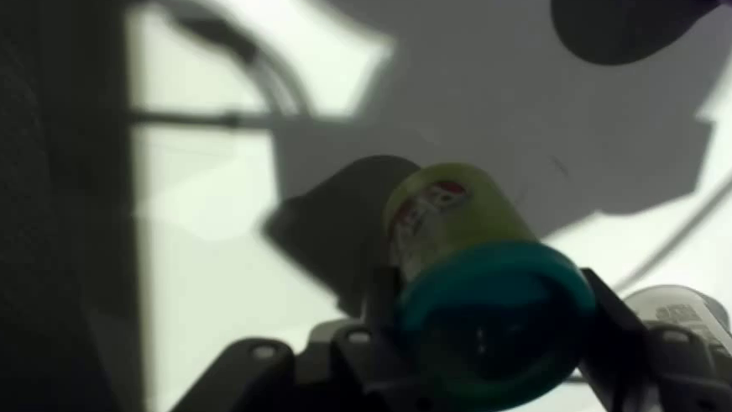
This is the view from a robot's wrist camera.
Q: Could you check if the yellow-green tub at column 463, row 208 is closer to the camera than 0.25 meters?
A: yes
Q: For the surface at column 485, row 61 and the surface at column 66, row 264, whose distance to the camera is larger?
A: the surface at column 66, row 264
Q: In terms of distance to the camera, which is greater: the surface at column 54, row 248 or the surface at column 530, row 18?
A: the surface at column 54, row 248
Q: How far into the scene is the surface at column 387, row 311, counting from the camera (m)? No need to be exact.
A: around 0.14 meters
